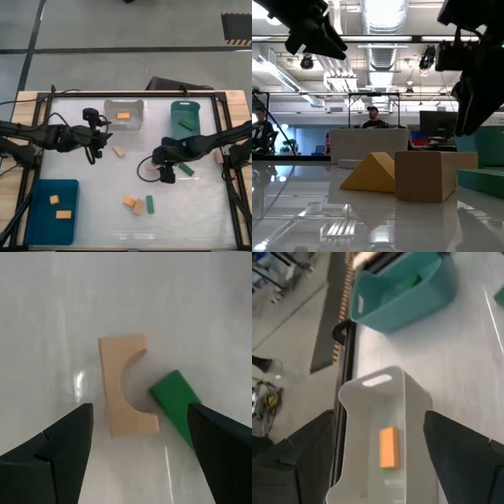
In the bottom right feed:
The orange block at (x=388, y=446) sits 269 mm from the gripper's fingertips.
